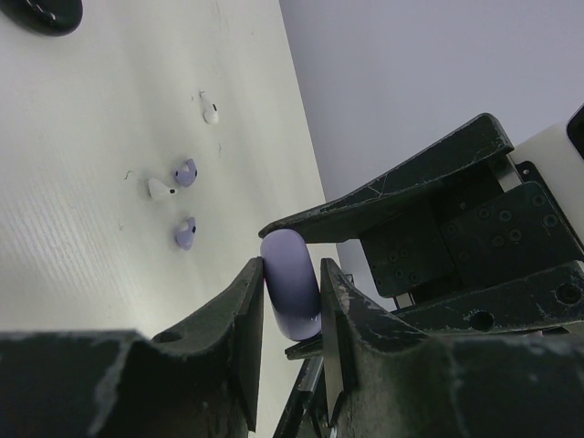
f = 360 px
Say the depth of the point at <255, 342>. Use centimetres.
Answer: Approximately 10.2 centimetres.
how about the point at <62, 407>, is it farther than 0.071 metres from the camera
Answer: no
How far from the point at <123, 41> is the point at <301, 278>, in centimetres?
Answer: Approximately 24.0 centimetres.
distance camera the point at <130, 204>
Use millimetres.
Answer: The camera is 247 millimetres from the point at <130, 204>.
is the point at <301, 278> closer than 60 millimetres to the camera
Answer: no
